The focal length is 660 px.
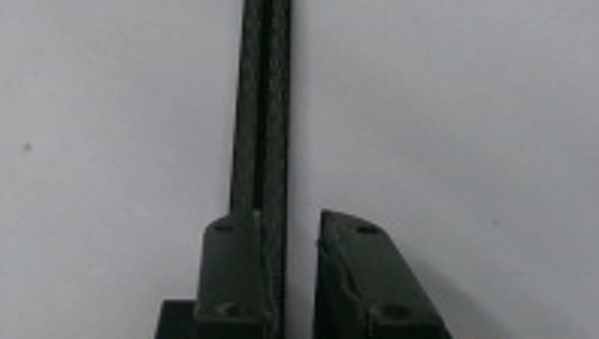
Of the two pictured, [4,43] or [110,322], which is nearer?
[110,322]

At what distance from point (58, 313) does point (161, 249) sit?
0.071 ft

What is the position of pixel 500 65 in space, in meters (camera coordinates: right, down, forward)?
(0.039, -0.020, 0.135)

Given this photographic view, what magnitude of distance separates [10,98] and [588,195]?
11.2 centimetres

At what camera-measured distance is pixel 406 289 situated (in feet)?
0.255

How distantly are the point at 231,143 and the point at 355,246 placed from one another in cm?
3.8

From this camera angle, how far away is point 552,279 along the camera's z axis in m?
0.118

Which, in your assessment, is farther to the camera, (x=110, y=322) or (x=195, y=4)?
(x=195, y=4)

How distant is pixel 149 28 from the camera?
13.7cm

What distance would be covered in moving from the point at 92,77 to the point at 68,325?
0.051m

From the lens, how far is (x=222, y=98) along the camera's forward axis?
0.127m

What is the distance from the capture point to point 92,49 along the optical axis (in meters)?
0.135

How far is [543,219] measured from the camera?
4.83 inches

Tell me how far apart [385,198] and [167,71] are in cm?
5.0

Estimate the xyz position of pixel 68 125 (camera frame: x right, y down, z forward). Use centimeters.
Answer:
(-4.6, -0.9, 12.8)

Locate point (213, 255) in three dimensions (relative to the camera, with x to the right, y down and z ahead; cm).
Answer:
(-1.2, 1.1, 8.6)

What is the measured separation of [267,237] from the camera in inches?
3.85

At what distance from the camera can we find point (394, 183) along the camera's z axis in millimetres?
125

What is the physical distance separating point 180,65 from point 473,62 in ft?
0.191

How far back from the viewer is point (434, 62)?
13.5 cm
